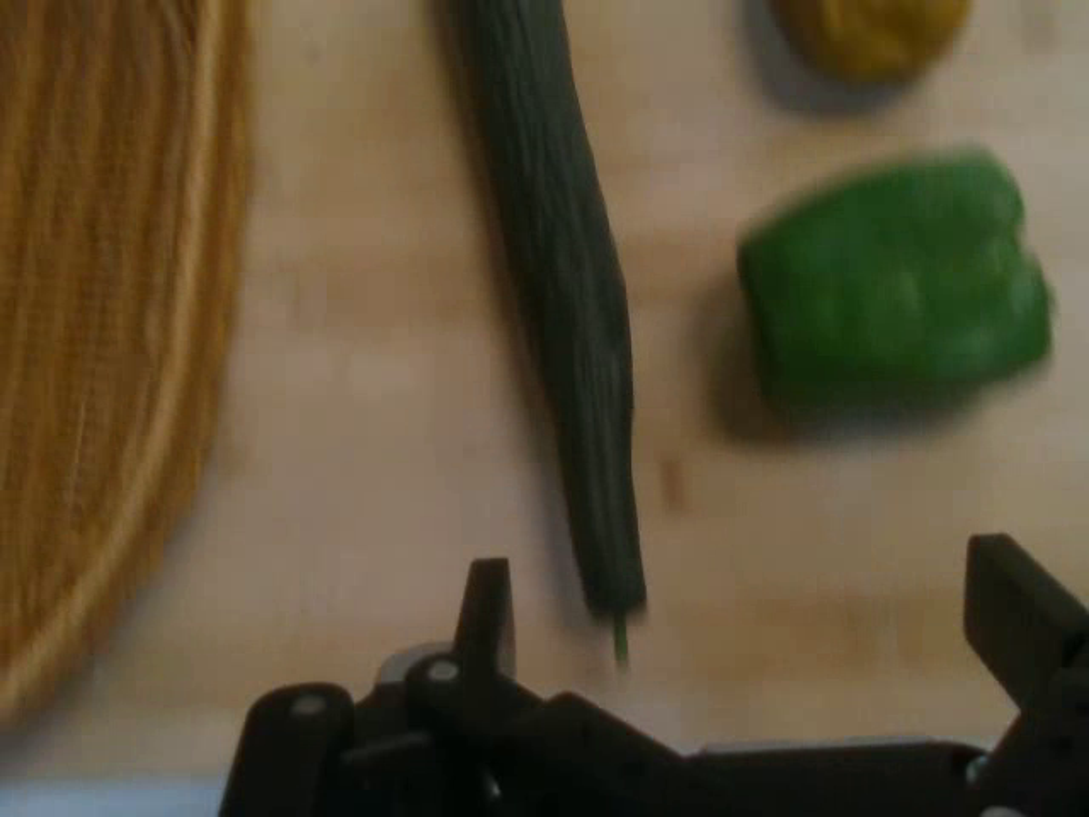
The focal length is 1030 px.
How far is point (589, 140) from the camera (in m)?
0.357
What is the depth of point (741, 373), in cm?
33.7
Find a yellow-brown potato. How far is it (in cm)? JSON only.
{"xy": [872, 31], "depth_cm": 32.3}
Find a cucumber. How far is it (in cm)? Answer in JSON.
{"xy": [562, 324], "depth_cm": 31.9}
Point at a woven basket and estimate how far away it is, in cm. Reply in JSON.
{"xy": [102, 341], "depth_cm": 34.7}
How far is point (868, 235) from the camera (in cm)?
28.8
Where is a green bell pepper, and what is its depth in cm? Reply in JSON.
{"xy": [894, 281], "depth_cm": 28.4}
